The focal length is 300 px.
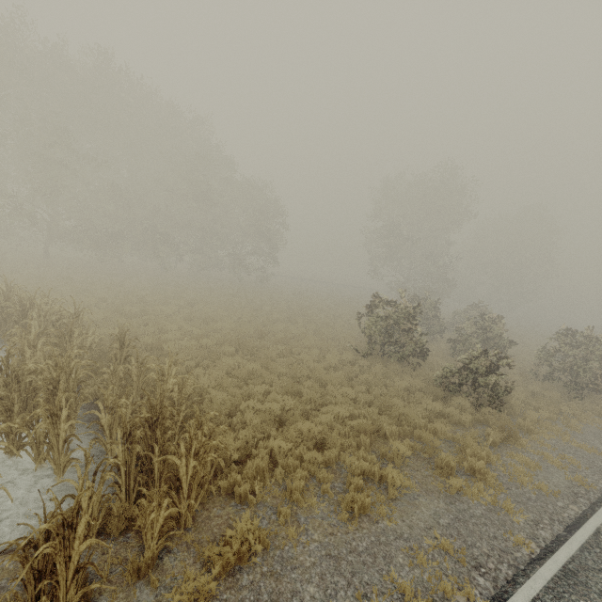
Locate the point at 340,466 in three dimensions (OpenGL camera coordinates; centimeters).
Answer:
(95, -391, -713)

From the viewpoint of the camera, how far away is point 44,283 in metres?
18.3

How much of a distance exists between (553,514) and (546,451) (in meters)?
3.41

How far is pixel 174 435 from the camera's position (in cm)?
666

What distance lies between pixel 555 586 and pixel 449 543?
1.62 meters

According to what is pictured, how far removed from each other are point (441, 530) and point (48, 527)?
20.5ft

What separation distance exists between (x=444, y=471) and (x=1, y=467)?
950cm

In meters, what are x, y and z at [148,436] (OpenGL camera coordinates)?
(-2.88, -2.56, -5.68)

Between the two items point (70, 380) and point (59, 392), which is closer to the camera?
point (59, 392)

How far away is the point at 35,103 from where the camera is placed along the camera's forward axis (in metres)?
20.4

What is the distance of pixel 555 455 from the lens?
933cm

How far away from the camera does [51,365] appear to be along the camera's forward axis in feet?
21.4

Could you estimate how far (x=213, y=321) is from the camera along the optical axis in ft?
53.9

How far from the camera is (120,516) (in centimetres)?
466

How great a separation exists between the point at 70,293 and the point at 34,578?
17606 mm

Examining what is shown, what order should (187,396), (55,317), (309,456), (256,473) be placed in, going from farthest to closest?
(55,317), (187,396), (309,456), (256,473)

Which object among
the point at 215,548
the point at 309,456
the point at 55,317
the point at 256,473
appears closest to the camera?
the point at 215,548

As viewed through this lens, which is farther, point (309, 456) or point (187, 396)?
point (187, 396)

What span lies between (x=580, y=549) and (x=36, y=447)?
1052 centimetres

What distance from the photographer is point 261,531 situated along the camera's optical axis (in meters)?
4.70

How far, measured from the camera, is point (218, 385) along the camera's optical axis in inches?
388

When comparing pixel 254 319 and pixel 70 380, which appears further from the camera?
pixel 254 319
